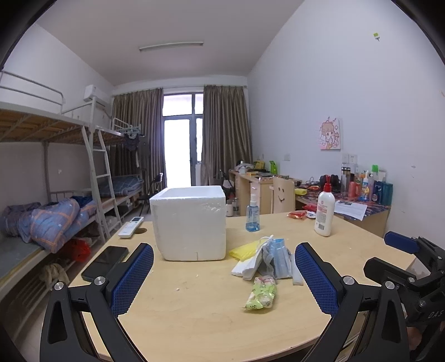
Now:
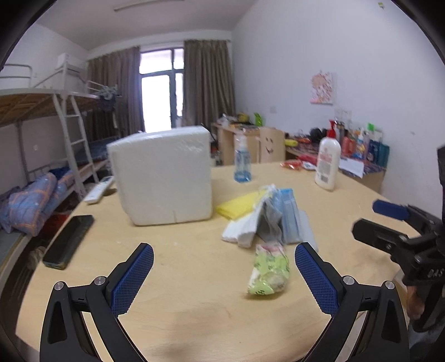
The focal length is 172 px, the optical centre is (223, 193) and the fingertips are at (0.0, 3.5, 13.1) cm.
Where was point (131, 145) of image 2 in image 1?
[168, 201]
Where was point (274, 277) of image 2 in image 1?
[263, 297]
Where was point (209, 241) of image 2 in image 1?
[221, 275]
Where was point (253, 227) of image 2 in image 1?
[253, 265]
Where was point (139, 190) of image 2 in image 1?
[171, 234]
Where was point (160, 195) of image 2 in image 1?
[187, 240]
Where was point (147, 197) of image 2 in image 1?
[177, 240]
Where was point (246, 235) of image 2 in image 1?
[248, 271]
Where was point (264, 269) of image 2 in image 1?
[258, 292]
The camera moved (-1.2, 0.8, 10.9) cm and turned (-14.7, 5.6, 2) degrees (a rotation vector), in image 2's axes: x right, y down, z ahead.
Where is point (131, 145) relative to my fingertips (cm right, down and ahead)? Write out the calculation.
Match in image 1: (168, 201)
Lens distortion: too large to triangulate
Depth by eye ~ 23.4 cm
Right of the camera ~ -14.5 cm
Down from the camera ~ -7.6 cm
Offset = (right, down, depth) - fingertips = (-14.5, -7.6, 23.4) - (0.0, 3.5, 13.1) = (-14.5, -11.1, 10.3) cm
Between the fingers? no
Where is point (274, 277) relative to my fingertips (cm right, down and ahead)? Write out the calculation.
Match in image 1: (263, 297)
Lens distortion: too large to triangulate
Depth by eye ~ 16.4 cm
Right of the camera ~ 5.4 cm
Down from the camera ~ 9.0 cm
Offset = (right, down, depth) - fingertips = (5.4, 9.0, 16.4) - (0.0, 3.5, 13.1) = (5.4, 5.5, 3.3) cm
Between the fingers? no
